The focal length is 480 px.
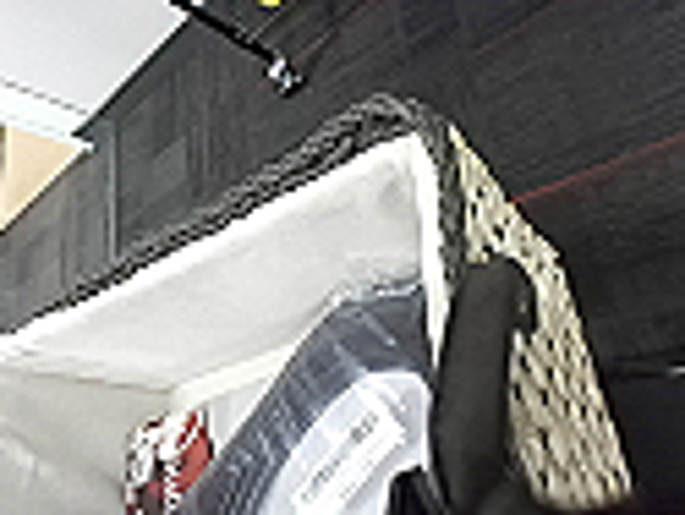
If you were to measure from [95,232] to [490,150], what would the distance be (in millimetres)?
1709

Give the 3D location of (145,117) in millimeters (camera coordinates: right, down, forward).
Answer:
(-752, -535, 1870)

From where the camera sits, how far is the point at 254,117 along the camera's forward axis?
140.3 cm

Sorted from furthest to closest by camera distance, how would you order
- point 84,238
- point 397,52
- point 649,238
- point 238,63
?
point 84,238
point 238,63
point 397,52
point 649,238

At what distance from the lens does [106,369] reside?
38.0cm

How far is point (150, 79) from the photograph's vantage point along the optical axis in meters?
1.894

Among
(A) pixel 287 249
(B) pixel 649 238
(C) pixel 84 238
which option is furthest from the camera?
(C) pixel 84 238

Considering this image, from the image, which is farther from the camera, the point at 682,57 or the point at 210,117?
the point at 210,117

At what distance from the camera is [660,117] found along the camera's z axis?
2.338 ft

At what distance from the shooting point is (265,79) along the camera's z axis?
4.589ft

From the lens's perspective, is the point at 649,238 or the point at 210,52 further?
the point at 210,52

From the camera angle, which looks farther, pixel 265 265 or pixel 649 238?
pixel 649 238

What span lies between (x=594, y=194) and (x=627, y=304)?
184 millimetres

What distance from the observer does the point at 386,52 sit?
1108 mm

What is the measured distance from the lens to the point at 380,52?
1119 millimetres

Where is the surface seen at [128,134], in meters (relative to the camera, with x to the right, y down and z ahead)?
(-0.847, -0.491, 1.945)

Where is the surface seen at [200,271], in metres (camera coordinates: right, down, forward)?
(-0.079, 0.008, 0.270)

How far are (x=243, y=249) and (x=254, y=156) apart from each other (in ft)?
3.839

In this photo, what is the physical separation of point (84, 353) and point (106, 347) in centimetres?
2.4

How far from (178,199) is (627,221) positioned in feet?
4.391

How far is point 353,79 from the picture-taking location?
1.163m

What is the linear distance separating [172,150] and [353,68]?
2.661 ft

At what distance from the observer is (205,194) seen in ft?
4.975
